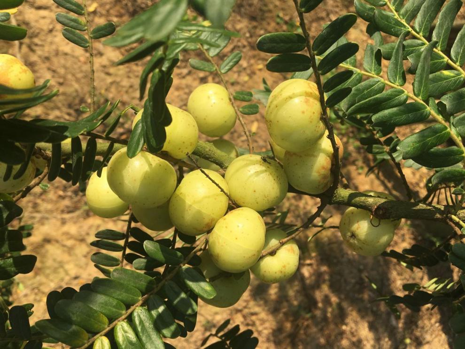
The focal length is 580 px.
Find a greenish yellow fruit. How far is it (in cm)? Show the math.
Pixel: (295, 115)
Edges: (294, 79), (296, 151)
Size in the image = sqrt((296 - 294)^2 + (151 - 79)^2) = 72 px
Physical size ≈ 2.4 cm
Distance = focal length * physical size / size in the image = 580 * 2.4 / 72 = 19.3 cm
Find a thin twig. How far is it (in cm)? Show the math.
Pixel: (230, 99)
Edges: (199, 43), (253, 151)
Size in the image = sqrt((253 - 199)^2 + (151 - 43)^2) = 121 px
Physical size ≈ 5.0 cm
Distance = focal length * physical size / size in the image = 580 * 5.0 / 121 = 24.0 cm
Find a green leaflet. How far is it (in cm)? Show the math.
Pixel: (380, 102)
Edges: (346, 112), (406, 94)
Size in the image = sqrt((406 - 346)^2 + (112 - 94)^2) = 63 px
Physical size ≈ 2.1 cm
Distance = focal length * physical size / size in the image = 580 * 2.1 / 63 = 19.3 cm
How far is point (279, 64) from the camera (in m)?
0.182
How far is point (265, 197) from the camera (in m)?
0.203
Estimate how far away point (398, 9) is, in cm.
21.4
